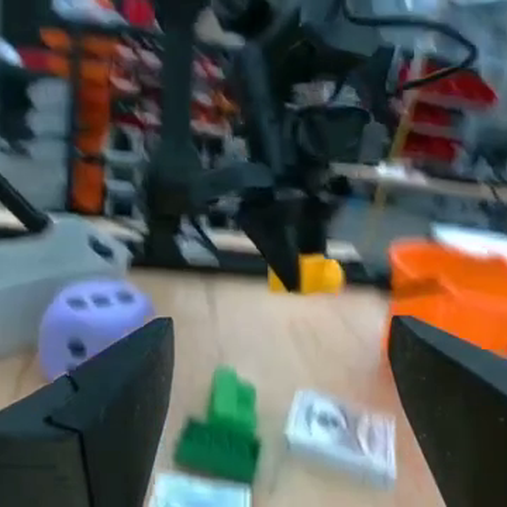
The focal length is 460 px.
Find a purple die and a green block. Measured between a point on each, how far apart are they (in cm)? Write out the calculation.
Purple die: pixel (100, 309), depth ~ 38.5 cm
Green block: pixel (216, 451), depth ~ 34.2 cm
Gap across the image ~ 14.3 cm
Depth gap = 38.5 - 34.2 = 4.3 cm
Total distance = sqrt(gap across the image**2 + depth gap**2) = sqrt(14.3**2 + 4.3**2) = 14.9 cm
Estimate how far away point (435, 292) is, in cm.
42.3
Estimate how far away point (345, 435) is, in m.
0.383
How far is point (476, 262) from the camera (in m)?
0.530
